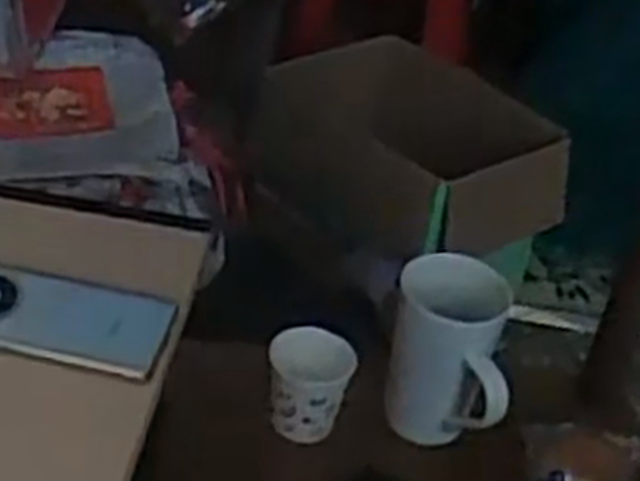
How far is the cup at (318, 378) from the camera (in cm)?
97.1
